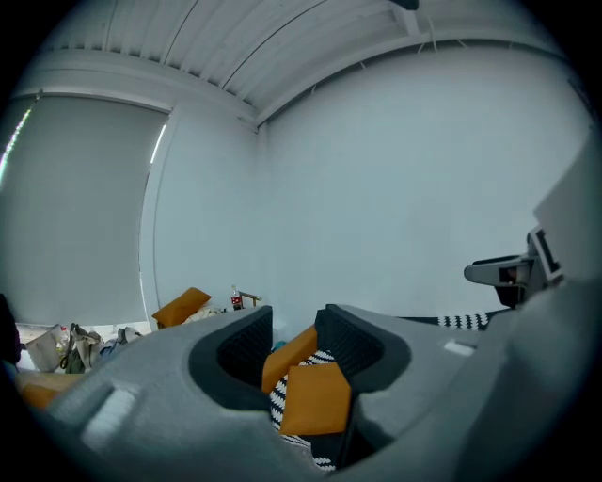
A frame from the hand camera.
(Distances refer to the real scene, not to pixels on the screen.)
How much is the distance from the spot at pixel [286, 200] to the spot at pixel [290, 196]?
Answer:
0.06 meters
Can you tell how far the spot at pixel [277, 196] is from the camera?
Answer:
1.32 meters
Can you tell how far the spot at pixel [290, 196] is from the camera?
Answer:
1.22 meters
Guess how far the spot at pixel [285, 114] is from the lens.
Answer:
1.30 meters
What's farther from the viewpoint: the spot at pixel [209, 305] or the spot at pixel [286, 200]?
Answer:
The spot at pixel [286, 200]
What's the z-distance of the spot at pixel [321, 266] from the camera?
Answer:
1.03 meters
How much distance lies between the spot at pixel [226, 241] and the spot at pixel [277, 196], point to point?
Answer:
0.63 meters
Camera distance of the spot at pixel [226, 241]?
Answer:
1.12 meters
